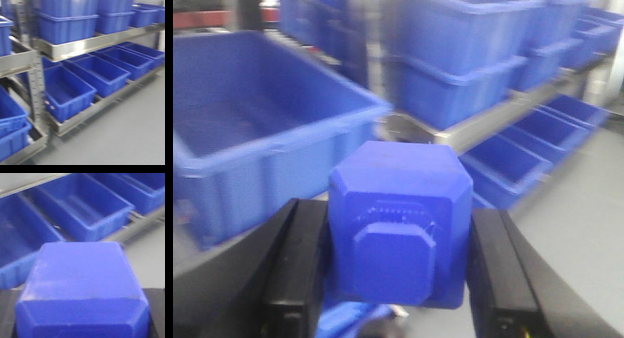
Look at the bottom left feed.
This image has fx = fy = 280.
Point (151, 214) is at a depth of 1756mm.
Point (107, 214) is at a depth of 1694mm.
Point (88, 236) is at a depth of 1412mm.
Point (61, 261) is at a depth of 112mm.
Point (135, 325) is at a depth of 83mm.
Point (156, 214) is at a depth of 1805mm.
